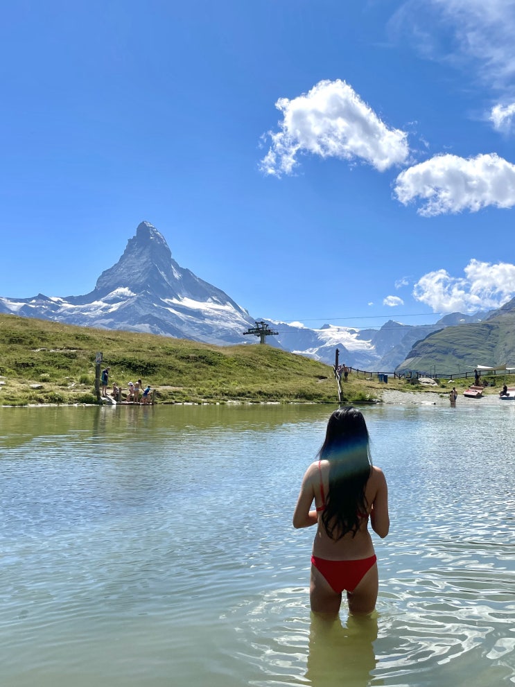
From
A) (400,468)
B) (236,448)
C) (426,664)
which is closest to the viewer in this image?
(426,664)

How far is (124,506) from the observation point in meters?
12.3

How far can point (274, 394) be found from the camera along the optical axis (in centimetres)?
6031

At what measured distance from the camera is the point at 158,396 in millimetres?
51531

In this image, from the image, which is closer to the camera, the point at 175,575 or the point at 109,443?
the point at 175,575

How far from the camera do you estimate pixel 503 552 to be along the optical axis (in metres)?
9.20

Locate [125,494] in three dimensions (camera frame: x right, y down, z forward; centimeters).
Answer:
(-315, 360, 1350)

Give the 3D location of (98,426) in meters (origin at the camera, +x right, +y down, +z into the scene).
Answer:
(-8.09, 4.24, 28.86)

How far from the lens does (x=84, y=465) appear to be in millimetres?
17125

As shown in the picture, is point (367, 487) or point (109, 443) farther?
point (109, 443)

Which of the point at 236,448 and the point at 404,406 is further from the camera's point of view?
the point at 404,406

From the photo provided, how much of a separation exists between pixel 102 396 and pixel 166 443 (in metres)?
26.7

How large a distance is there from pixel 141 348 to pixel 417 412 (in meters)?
39.0

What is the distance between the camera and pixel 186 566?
855 centimetres

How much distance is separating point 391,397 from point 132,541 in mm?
60556

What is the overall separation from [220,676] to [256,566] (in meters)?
3.22

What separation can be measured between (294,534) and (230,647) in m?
4.45

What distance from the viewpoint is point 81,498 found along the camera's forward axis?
1297cm

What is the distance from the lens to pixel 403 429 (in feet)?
104

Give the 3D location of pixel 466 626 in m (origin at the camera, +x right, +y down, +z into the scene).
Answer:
(2.40, 3.26, 6.53)

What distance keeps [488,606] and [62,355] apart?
201 ft

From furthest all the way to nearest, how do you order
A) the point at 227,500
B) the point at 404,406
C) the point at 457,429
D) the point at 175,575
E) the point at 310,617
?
the point at 404,406
the point at 457,429
the point at 227,500
the point at 175,575
the point at 310,617

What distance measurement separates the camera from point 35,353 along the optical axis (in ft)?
204
